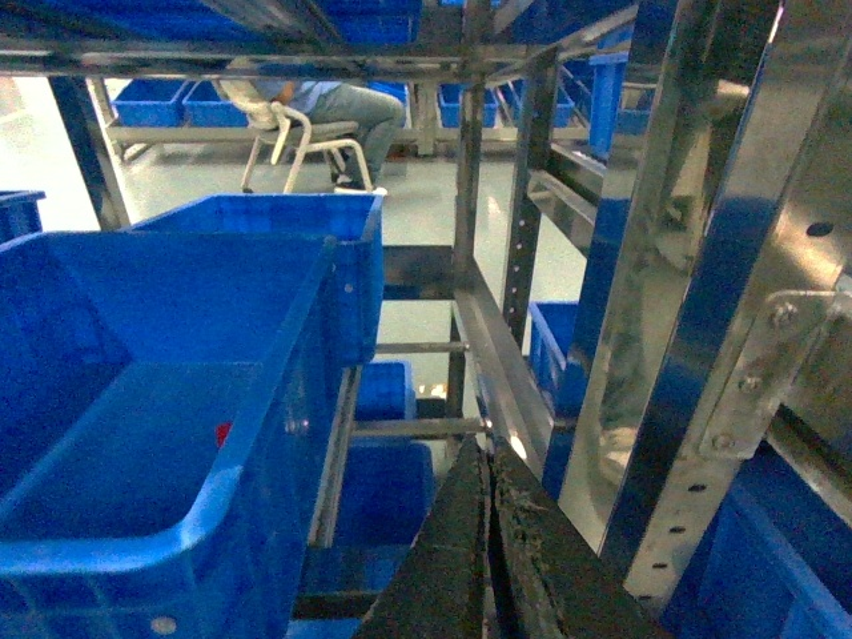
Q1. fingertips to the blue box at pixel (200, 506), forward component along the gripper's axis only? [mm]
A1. 79

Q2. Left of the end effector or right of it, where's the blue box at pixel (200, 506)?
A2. left

